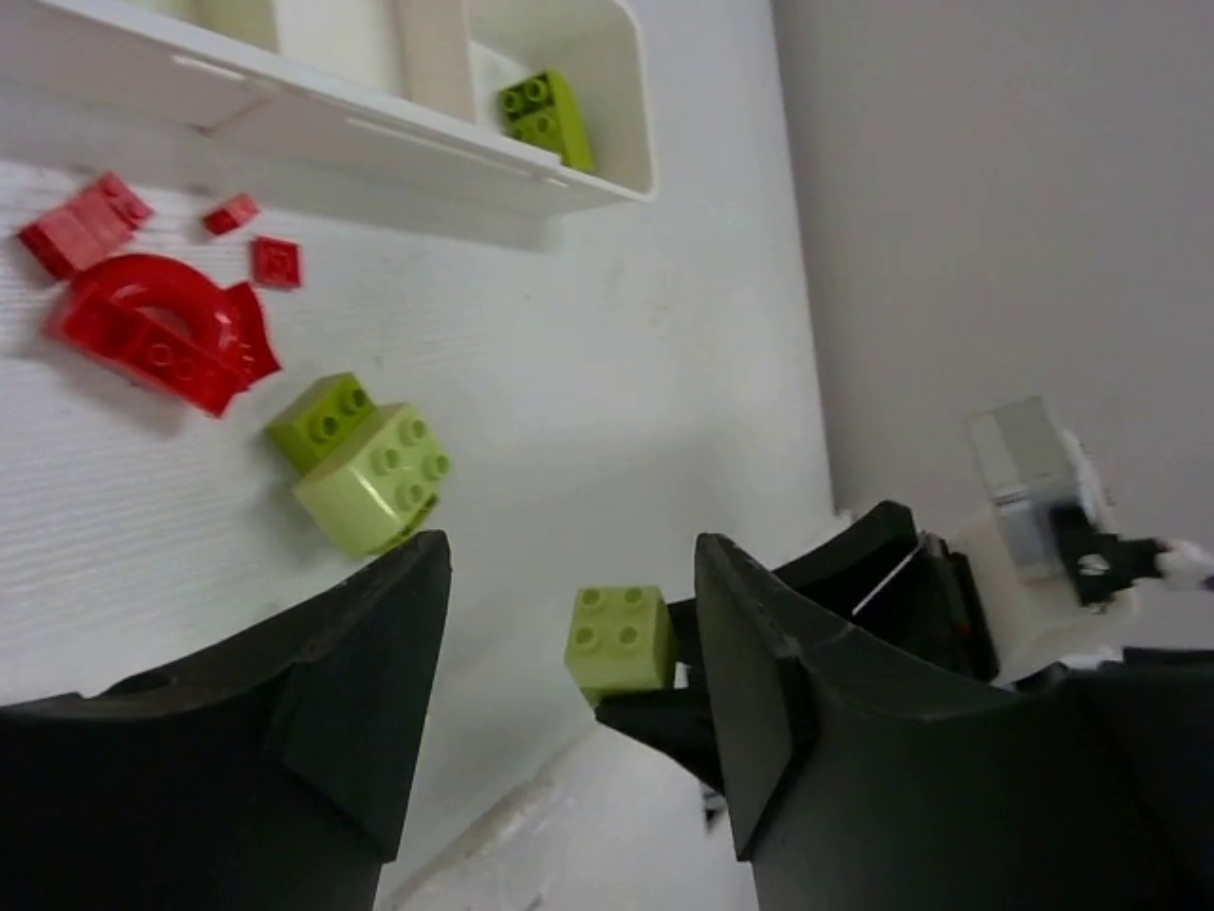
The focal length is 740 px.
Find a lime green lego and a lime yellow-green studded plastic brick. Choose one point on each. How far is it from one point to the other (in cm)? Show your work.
Lime green lego: at (323, 418), depth: about 25.4 cm
Lime yellow-green studded plastic brick: at (372, 492), depth: about 24.8 cm
Offset across the image: about 3.2 cm
Depth offset = 25.4 - 24.8 = 0.6 cm
Distance = sqrt(offset across the image^2 + depth offset^2) = sqrt(3.2^2 + 0.6^2) = 3.3 cm
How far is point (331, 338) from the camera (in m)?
0.28
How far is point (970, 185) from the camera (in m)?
0.68
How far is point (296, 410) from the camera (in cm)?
25.7
